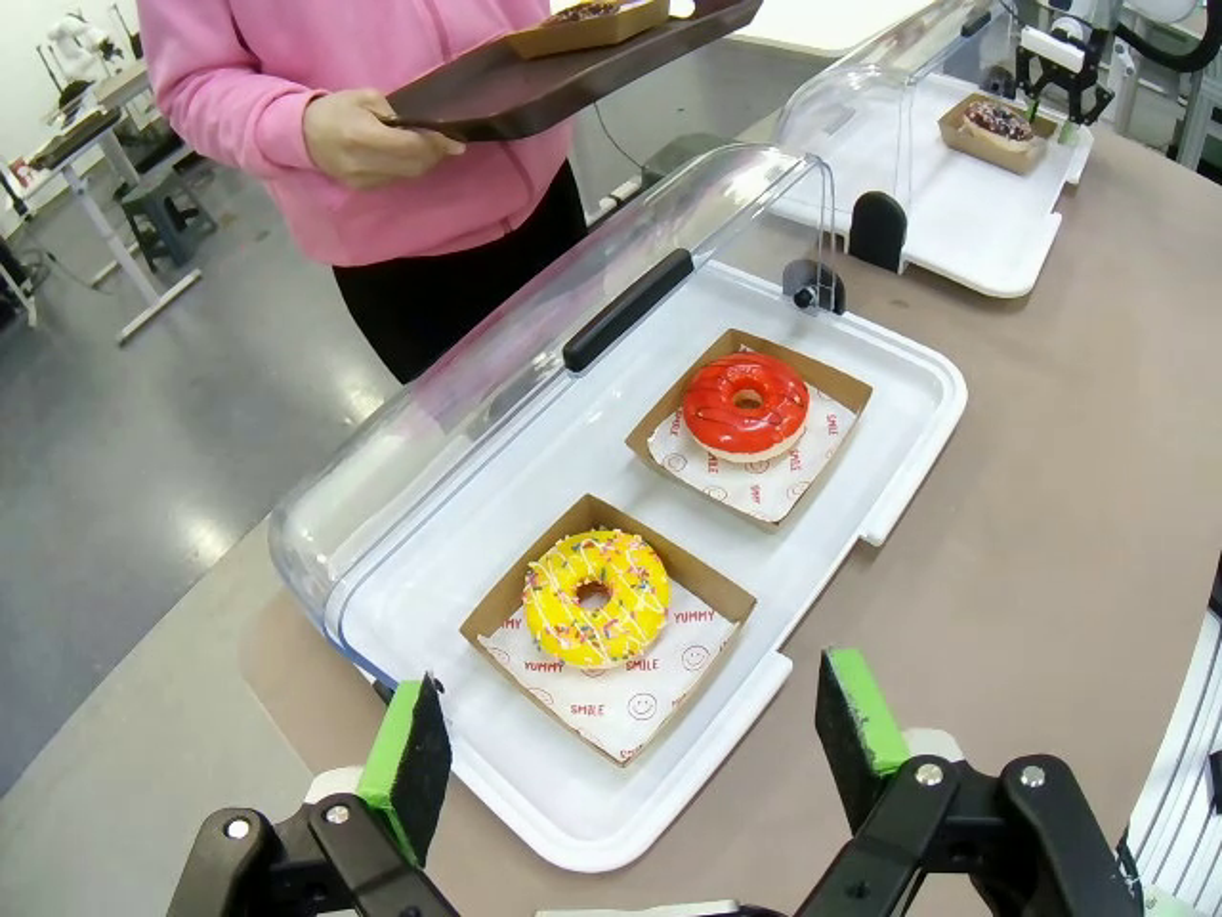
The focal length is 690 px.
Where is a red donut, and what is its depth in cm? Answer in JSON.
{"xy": [745, 402], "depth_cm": 50.2}
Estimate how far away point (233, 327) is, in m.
2.338
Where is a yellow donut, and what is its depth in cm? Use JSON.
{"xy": [592, 639], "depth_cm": 41.3}
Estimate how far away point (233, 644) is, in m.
1.502
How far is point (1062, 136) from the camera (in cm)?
69.3
